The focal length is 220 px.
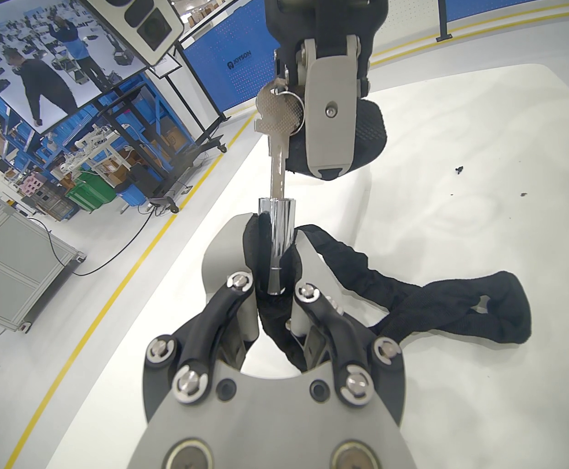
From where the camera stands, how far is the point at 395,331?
18.1 cm

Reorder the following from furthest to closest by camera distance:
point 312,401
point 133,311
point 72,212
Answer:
point 72,212, point 133,311, point 312,401

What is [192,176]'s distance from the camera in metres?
2.487

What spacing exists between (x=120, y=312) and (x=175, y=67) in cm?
270.2

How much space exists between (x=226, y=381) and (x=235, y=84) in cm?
383.8

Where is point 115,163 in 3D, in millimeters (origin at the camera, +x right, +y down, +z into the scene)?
(-1994, -838, 2425)

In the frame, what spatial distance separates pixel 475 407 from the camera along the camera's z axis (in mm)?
141

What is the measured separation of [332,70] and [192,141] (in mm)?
3456

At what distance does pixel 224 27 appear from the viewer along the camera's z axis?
8.335ft

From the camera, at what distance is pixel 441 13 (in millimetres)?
1897

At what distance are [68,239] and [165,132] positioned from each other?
2499 millimetres

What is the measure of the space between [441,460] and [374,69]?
9.806 ft

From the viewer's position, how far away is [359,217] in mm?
291

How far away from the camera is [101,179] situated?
350.5 centimetres

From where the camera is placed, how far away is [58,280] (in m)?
2.294

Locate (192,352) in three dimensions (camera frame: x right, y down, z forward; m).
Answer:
(-0.027, 0.035, 0.063)

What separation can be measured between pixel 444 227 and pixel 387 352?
0.224 meters

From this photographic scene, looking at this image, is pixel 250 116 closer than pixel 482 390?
No

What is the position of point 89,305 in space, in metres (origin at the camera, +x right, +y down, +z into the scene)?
(-1.559, 0.571, 1.608)

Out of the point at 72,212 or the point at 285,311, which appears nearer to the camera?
the point at 285,311

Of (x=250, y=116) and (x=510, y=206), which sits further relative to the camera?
(x=250, y=116)

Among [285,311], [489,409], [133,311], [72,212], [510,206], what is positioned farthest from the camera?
[72,212]

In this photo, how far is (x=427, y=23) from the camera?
2.038m
